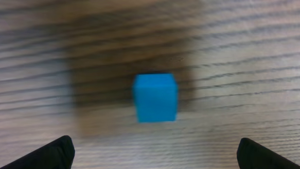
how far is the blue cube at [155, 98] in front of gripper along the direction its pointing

0.7 in

